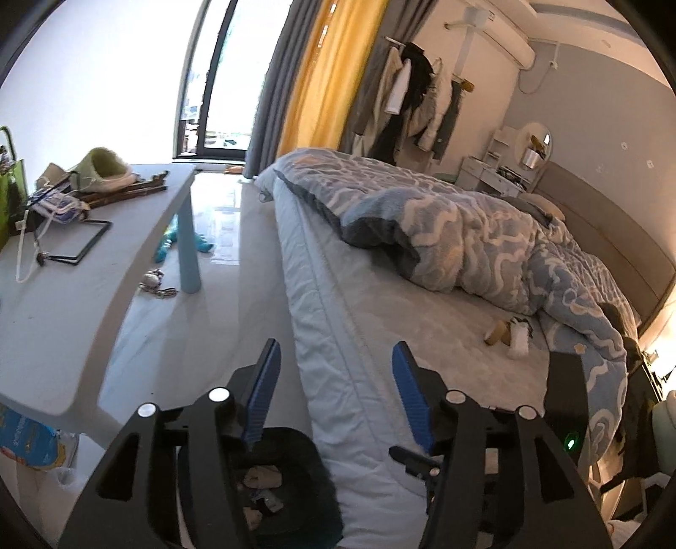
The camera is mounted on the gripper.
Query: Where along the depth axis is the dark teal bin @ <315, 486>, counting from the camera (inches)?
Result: ~13.4in
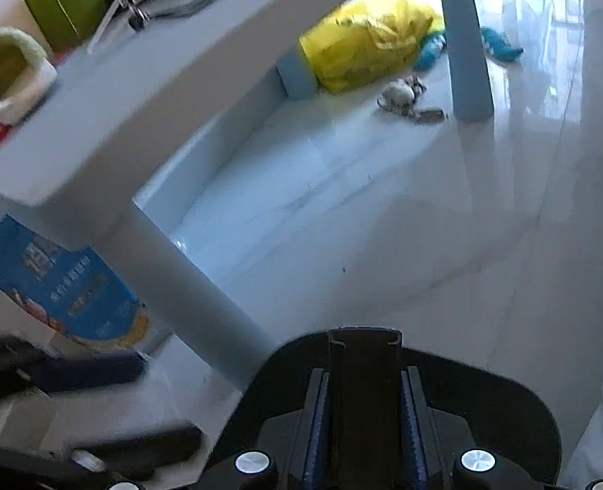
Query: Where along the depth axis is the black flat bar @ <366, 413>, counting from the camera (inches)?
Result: ~3.9in
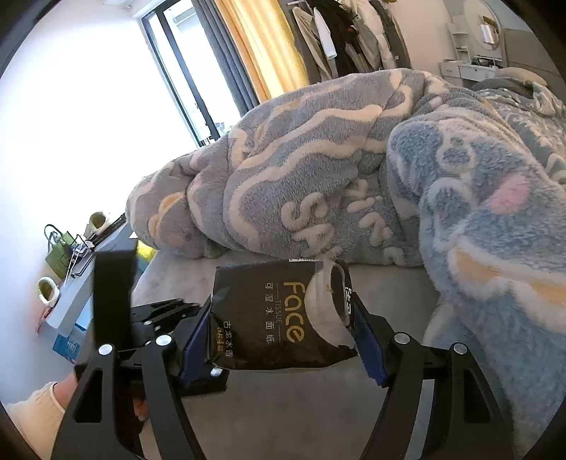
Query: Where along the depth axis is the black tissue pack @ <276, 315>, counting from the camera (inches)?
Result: ~4.0in
